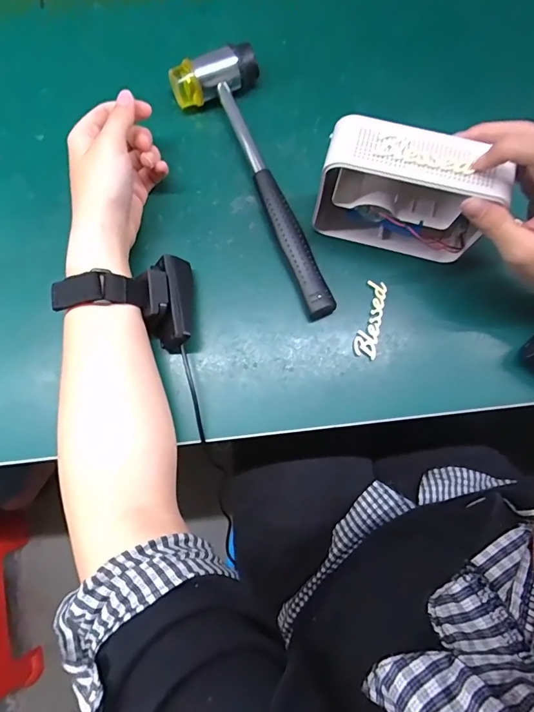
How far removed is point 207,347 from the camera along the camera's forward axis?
34.7 centimetres

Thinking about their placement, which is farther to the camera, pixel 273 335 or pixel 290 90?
pixel 290 90

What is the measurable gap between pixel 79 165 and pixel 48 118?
4.89 inches

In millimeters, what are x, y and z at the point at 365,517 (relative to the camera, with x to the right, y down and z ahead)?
(95, 156, 400)

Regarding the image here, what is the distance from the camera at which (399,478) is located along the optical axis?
17.56 inches

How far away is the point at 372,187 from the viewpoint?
0.30m

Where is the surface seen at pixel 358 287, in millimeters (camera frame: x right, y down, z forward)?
(79, -58, 355)

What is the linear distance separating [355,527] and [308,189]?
1.057ft

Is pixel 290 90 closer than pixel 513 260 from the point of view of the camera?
No

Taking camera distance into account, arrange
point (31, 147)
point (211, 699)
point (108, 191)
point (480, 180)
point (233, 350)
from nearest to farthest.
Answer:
1. point (211, 699)
2. point (480, 180)
3. point (108, 191)
4. point (233, 350)
5. point (31, 147)

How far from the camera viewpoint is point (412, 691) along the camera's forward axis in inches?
5.19

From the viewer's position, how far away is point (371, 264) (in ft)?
1.19

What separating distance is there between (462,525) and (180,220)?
390 mm

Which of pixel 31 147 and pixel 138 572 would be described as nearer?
pixel 138 572

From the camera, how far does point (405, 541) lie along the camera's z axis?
1.350 feet

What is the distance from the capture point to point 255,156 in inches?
14.16

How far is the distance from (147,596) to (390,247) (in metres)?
0.32

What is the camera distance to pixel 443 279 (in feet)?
1.20

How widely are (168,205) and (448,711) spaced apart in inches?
14.67

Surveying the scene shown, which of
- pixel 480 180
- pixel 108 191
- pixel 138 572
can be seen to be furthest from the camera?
pixel 108 191

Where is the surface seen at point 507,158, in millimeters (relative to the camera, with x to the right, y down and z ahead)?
(147, -120, 252)

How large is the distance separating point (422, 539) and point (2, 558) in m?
0.93

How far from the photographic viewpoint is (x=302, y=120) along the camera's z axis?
1.291 feet
